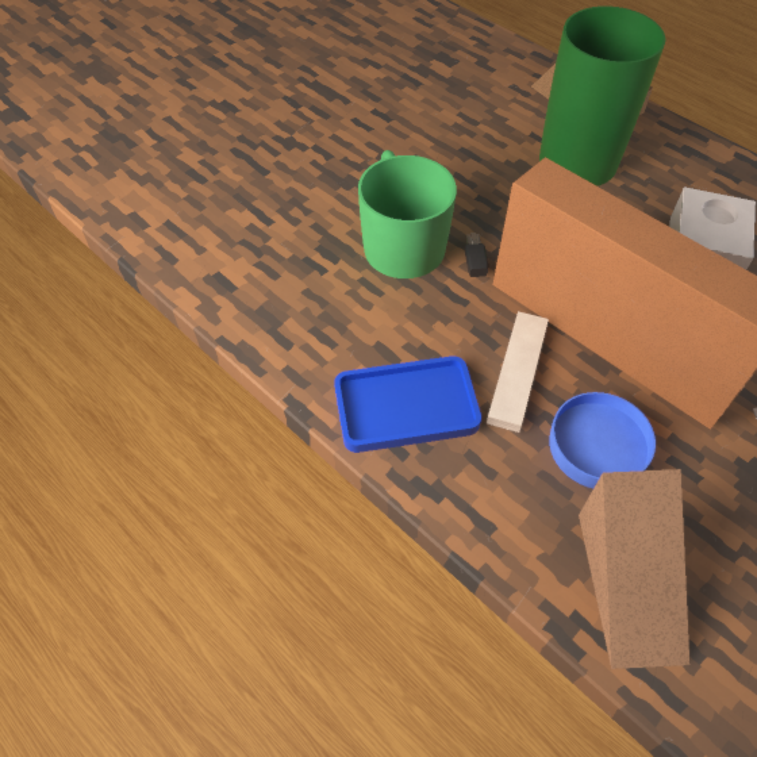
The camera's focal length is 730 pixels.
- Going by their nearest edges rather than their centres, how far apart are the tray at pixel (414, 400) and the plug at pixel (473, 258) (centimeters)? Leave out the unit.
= 10
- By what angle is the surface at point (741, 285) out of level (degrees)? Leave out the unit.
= 0
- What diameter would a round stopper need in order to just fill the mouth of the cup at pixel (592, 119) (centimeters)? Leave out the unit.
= 8
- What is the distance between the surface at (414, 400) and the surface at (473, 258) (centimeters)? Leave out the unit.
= 16
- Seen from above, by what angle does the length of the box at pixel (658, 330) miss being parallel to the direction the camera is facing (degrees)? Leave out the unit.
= 47
